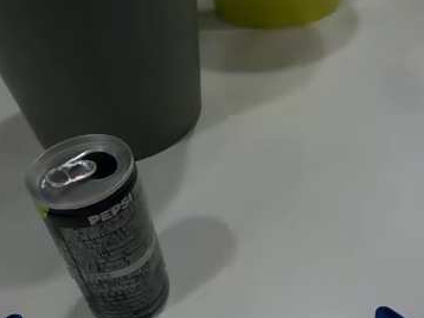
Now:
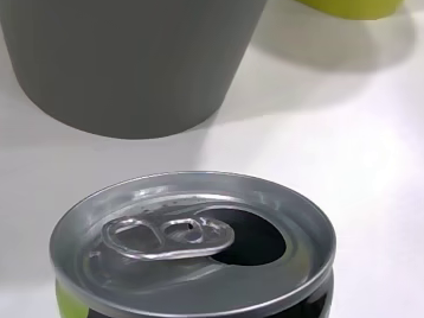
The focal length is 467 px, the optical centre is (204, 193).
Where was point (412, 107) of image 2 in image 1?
[359, 73]
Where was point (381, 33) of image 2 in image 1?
[325, 28]
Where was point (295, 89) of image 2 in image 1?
[255, 91]
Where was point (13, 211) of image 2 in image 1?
hidden
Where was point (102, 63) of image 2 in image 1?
[88, 109]
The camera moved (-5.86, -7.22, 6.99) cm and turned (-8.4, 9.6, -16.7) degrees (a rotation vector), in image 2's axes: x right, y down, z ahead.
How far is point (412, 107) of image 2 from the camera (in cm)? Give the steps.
In image 1: (359, 73)
Lens distortion: small
Corrected for the turn = (359, 73) rotated by (8.4, -9.6, 16.7) degrees = (319, 44)
Shift in x = 319 − 412 = -93 px
Pixels from centre = 319 − 204 = 115 px
Depth = (focal length × move right − pixels from centre × move ahead) ÷ shift = (467 × (-5.86) − 115 × 6.99) ÷ (-93) = (-2736.62 − 803.85) ÷ (-93) = -3540.47 ÷ (-93) = 38.1 cm
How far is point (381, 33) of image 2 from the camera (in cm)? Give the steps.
In image 1: (325, 28)
Lens distortion: small
Corrected for the turn = (325, 28) rotated by (8.4, -9.6, 16.7) degrees = (302, -12)
Shift in x = 302 − 381 = -79 px
Pixels from centre = 302 − 204 = 98 px
Depth = (focal length × move right − pixels from centre × move ahead) ÷ shift = (467 × (-5.86) − 98 × 6.99) ÷ (-79) = (-2736.62 − 685.02) ÷ (-79) = -3421.64 ÷ (-79) = 43.3 cm
